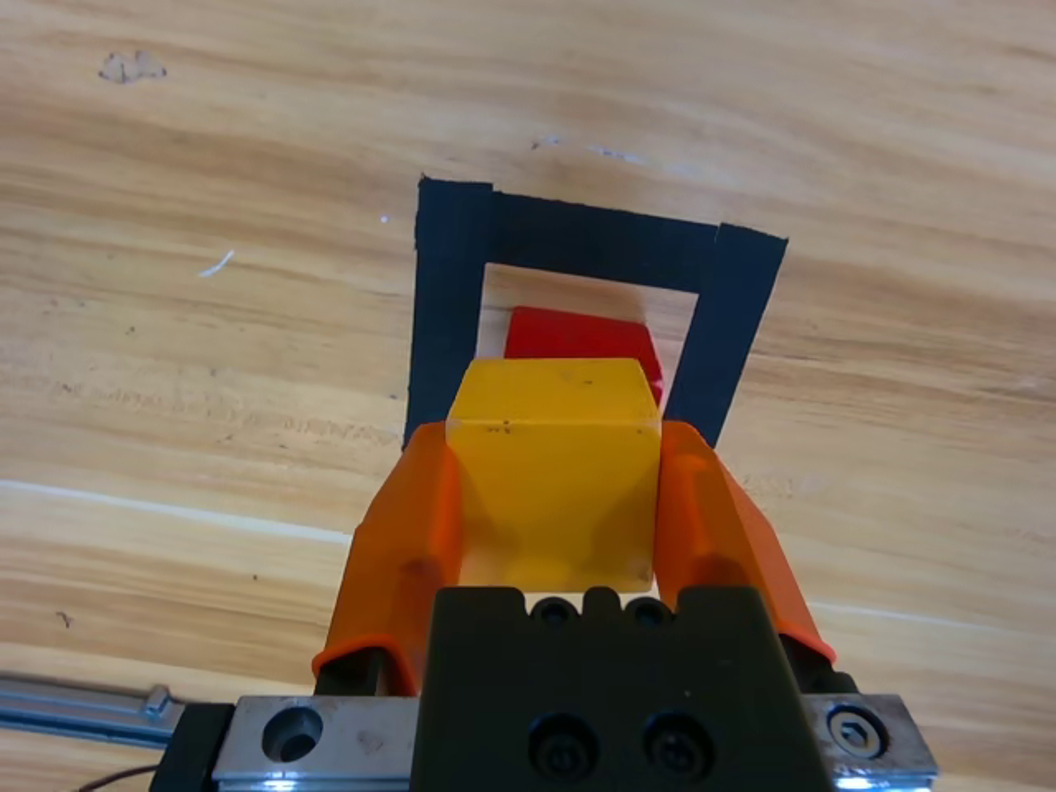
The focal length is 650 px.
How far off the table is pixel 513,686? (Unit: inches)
around 5.3 in
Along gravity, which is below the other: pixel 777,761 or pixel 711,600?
pixel 711,600
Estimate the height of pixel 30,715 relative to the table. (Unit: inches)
around 0.6 in
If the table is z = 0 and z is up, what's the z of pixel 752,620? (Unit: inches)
around 4.9 in
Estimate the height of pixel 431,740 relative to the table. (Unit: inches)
around 5.6 in
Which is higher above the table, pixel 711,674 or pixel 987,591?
pixel 711,674
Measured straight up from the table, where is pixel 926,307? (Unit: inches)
around 0.0 in
